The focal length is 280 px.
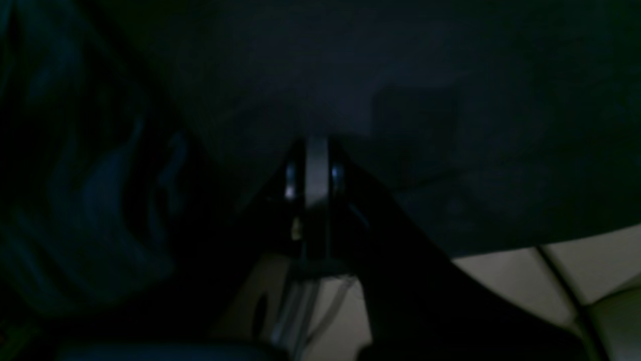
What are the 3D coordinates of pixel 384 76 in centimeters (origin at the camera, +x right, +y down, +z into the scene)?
(2.9, -4.6, 12.4)

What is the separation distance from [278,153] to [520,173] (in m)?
0.122

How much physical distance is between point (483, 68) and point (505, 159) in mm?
46

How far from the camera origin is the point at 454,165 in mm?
138

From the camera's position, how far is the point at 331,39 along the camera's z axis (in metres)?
0.120

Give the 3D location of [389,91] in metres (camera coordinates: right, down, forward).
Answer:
(0.032, -0.040, 0.126)

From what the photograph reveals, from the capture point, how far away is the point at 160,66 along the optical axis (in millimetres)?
138

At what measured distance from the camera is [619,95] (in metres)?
0.112

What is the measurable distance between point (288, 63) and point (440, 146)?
0.269 feet

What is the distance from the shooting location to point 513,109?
121 mm

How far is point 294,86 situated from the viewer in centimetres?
13.2

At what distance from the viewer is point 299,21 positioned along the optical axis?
118 millimetres

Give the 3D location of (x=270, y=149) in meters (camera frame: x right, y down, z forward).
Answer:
(-0.027, -0.017, 0.150)

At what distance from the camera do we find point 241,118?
0.144 m

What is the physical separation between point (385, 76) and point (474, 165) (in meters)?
0.062

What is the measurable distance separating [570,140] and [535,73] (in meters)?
0.037

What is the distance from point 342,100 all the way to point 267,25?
0.046 metres

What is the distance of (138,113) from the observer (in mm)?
147

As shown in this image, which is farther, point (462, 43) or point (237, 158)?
point (237, 158)
